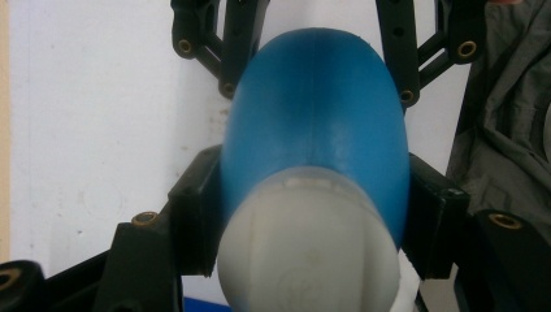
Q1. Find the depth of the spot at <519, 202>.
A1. Approx. 36.6 cm

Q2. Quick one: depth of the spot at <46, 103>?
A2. Approx. 32.5 cm

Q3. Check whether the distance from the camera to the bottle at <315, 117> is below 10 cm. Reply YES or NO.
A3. YES

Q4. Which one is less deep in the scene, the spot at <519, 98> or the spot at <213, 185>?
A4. The spot at <213, 185>

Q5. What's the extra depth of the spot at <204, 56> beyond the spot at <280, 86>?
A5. Approx. 4.0 cm

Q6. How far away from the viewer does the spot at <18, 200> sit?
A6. Approx. 34.6 cm

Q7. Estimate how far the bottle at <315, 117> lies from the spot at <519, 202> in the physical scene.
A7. Approx. 43.7 cm

